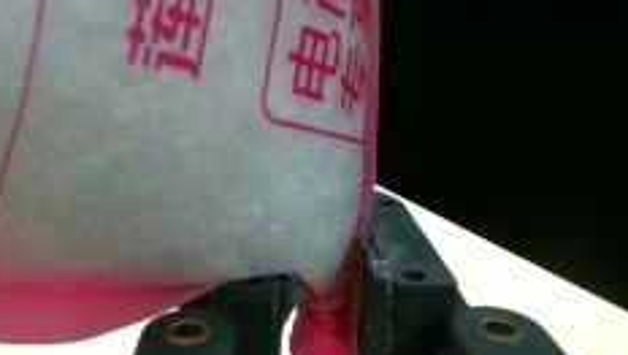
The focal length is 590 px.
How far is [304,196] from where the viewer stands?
0.080 meters

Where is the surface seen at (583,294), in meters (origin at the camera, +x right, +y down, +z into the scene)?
(0.142, 0.062, 0.323)

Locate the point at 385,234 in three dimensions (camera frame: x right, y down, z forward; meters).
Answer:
(0.011, 0.009, 0.094)

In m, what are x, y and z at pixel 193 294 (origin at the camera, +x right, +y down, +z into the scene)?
(-0.016, 0.016, 0.078)

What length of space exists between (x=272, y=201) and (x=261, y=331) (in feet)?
0.060

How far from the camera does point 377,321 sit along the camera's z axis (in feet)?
0.270

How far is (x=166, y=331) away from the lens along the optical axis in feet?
0.234

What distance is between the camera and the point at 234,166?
7.3cm

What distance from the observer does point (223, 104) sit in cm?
7.0

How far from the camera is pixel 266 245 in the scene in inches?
3.13

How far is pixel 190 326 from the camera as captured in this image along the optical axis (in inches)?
2.88

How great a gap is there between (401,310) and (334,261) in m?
0.013

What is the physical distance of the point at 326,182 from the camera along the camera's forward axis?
0.082 m

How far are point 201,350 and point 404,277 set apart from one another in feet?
0.097

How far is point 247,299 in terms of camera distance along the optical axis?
0.258ft

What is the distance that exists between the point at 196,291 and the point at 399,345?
2.8 centimetres
